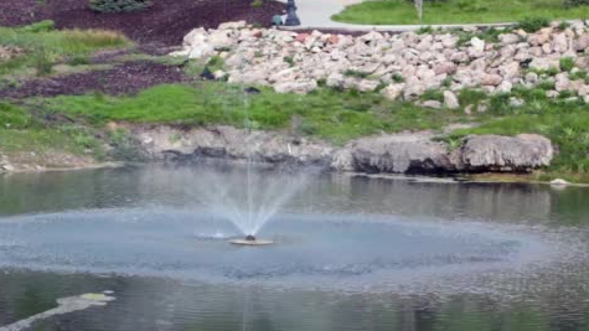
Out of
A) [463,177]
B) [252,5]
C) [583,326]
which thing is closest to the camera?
[583,326]

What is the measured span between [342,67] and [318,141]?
594 cm

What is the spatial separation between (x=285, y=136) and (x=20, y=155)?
8.36m

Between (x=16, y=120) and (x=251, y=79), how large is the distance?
9162 millimetres

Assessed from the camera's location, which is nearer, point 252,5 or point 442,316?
point 442,316

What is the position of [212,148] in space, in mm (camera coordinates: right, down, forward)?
(-2615, -555, 44699)

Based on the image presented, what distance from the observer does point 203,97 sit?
47.4 metres

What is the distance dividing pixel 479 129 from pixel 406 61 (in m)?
6.34

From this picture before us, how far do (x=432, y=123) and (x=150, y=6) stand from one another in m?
21.6

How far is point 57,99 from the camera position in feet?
153

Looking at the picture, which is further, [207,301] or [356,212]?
[356,212]

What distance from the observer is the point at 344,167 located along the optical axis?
43.2 m

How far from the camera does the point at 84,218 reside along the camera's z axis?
110ft

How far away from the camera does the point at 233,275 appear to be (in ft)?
89.2

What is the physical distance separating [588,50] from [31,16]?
26.4 meters

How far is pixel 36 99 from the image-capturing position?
46.6 meters

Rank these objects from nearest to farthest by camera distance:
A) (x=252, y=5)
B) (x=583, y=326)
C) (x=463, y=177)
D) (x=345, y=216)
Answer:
(x=583, y=326) < (x=345, y=216) < (x=463, y=177) < (x=252, y=5)

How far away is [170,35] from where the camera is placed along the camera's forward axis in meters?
57.4

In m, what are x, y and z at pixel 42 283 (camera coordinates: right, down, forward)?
(-4.69, 2.20, 26.05)

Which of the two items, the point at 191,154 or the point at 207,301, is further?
the point at 191,154

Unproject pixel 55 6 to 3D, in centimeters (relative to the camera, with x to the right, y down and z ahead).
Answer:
(-1100, -729, 6423)

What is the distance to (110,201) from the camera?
36.2 metres

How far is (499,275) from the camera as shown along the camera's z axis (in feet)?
91.7
